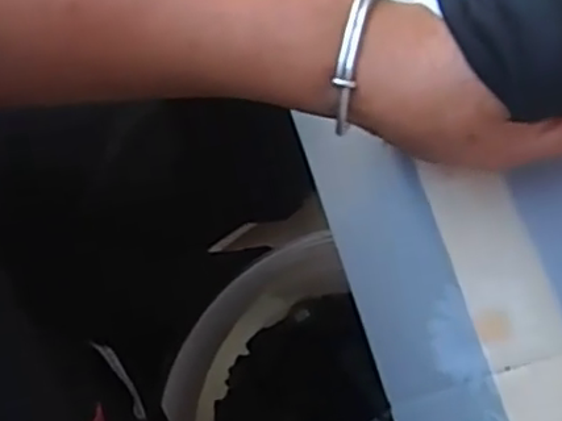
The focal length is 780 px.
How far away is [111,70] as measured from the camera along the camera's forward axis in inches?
12.37

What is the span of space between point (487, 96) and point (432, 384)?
0.127 metres

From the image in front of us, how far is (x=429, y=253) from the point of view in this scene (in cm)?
33.4

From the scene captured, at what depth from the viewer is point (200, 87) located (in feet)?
1.056

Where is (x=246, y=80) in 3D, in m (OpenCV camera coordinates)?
(-0.013, -0.051, 0.313)

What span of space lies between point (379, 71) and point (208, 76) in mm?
68

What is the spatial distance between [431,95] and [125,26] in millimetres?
117

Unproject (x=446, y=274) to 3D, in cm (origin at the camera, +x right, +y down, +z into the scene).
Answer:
(7.1, 2.7, 32.9)

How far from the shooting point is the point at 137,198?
420 mm

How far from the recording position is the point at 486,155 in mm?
306

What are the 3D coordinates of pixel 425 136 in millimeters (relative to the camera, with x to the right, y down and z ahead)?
(57, -29, 303)

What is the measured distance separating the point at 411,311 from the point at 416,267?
0.063ft

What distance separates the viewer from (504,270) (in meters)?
0.325

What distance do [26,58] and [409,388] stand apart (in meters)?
0.208

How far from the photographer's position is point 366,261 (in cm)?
36.0

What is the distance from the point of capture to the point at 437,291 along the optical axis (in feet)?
1.087

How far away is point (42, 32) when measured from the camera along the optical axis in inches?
11.89

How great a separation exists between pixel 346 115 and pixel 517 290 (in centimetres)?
10.4
